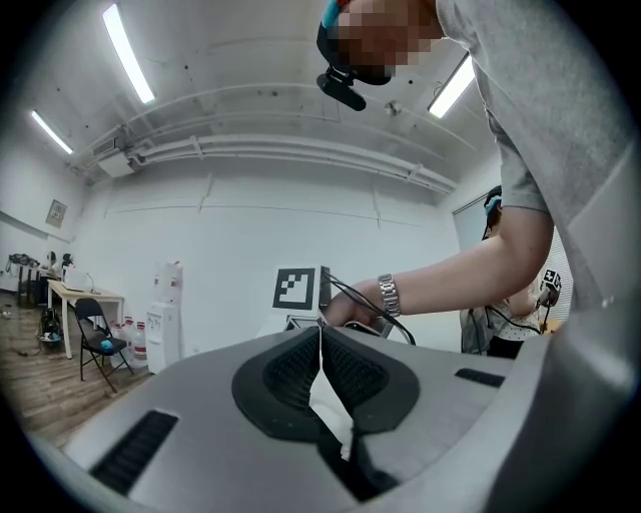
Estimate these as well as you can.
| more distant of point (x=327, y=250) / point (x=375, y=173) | point (x=375, y=173) |
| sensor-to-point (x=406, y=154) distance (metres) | 2.26 |
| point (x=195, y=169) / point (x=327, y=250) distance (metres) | 2.45 |
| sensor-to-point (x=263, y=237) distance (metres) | 1.73 |
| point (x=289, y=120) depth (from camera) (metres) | 1.97 |
